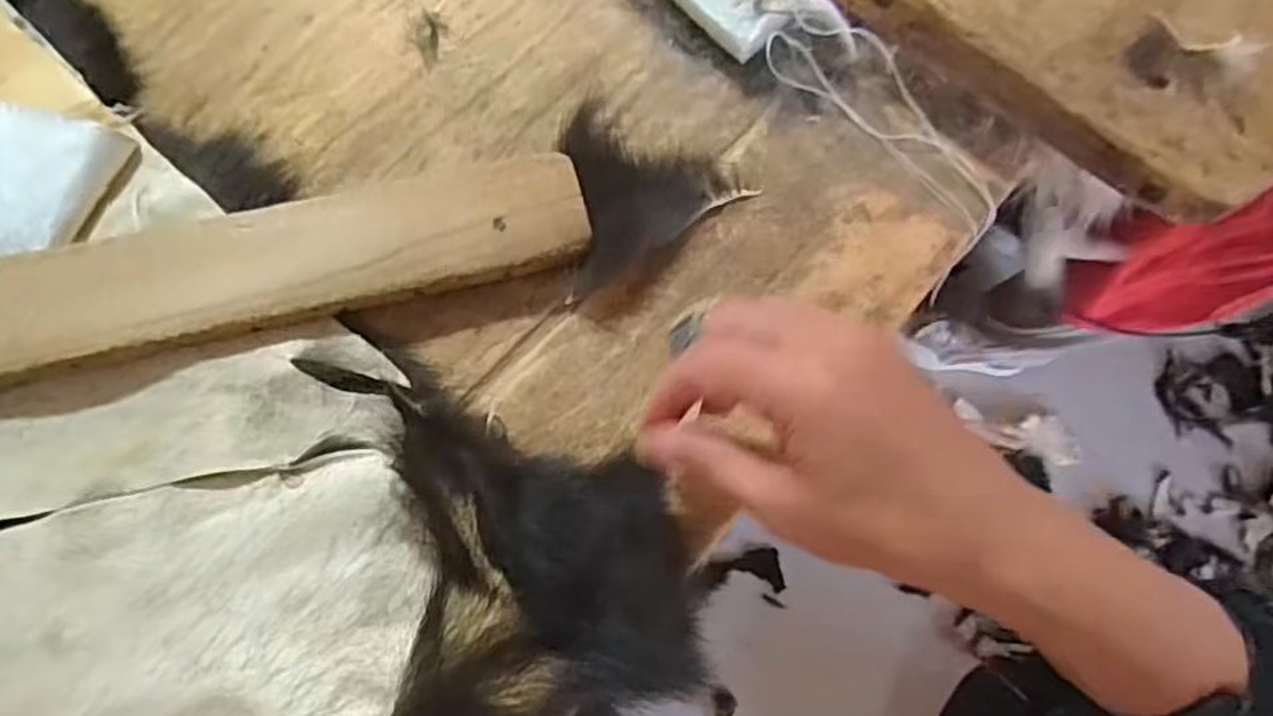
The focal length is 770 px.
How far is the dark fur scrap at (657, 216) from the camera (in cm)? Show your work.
Endpoints: (586, 101), (586, 300)
Real size ≈ 8.5 cm
Size in pixels = 300 − 101 = 199 px
Depth = focal length × real size ÷ size in pixels = 770 × 8.5 ÷ 199 = 32.9 cm
